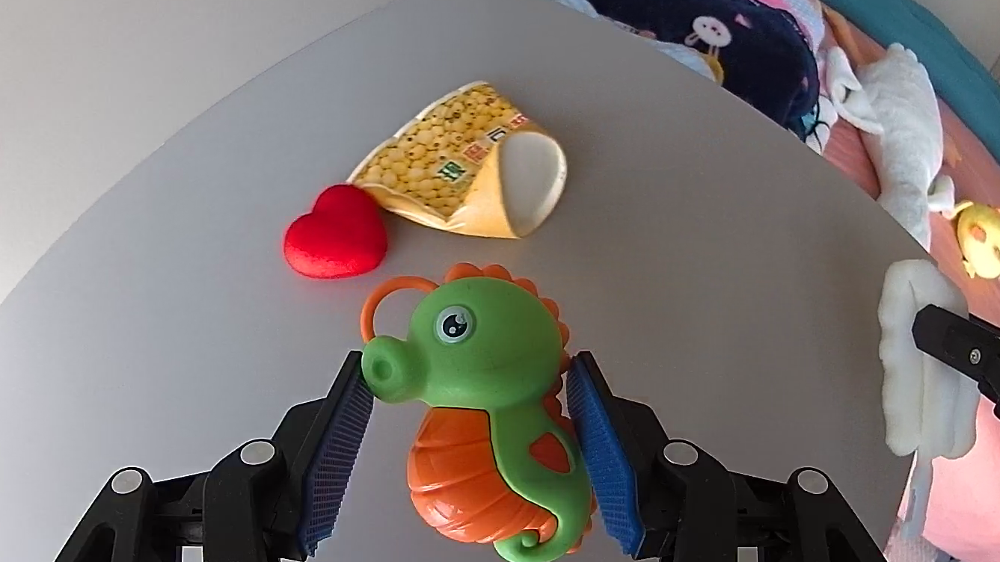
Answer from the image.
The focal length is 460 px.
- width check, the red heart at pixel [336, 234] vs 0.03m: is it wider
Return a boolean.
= true
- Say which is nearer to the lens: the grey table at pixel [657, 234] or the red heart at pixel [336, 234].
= red heart
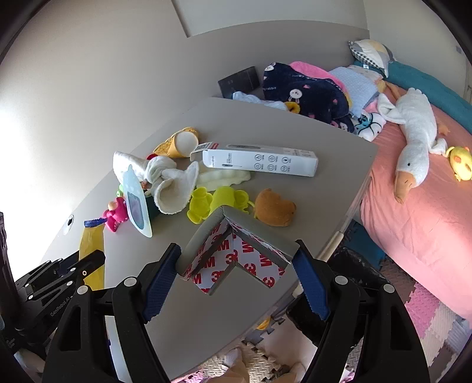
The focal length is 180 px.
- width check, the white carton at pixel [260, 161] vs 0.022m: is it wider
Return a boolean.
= true
